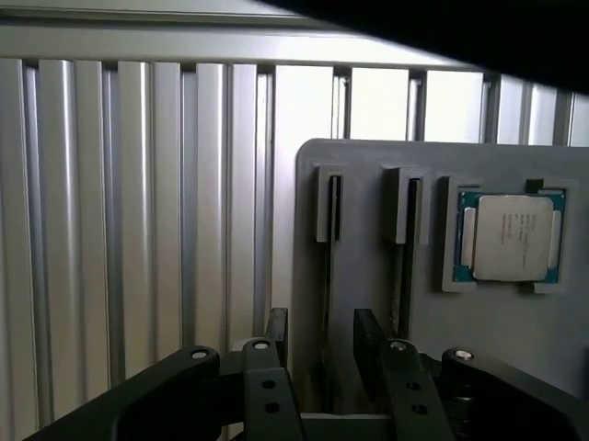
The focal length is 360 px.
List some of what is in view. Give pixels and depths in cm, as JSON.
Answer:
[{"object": "grey holder", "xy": [367, 175], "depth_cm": 18.6}, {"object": "processor chip", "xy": [511, 238], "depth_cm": 17.5}, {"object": "ram", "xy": [329, 275], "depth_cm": 18.0}]

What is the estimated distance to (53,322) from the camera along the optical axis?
0.646 feet

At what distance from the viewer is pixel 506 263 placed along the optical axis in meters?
0.176

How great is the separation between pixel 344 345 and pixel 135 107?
167 millimetres

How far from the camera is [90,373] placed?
0.200m

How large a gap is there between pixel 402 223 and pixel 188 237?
0.366 feet

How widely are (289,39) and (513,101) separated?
12.4cm

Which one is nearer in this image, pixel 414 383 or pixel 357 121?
pixel 414 383

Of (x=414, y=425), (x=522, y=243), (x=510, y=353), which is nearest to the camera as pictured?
(x=414, y=425)

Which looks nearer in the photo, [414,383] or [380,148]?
[414,383]

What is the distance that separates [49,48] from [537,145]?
26.0 centimetres

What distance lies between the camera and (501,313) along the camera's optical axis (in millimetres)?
194

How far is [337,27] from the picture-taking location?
18.8 cm

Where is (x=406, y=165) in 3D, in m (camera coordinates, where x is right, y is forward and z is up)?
(0.058, 0.186, 0.030)

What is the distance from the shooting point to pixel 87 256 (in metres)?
0.195

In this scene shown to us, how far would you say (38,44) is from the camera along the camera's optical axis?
0.186 m

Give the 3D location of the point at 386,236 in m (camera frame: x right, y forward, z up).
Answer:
(0.047, 0.186, -0.006)

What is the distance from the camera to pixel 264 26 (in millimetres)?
188
